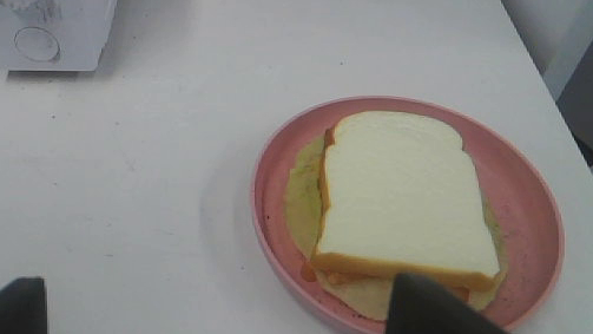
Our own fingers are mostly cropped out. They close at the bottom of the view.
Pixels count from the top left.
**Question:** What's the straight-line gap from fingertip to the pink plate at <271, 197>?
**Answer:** 12.2 inches

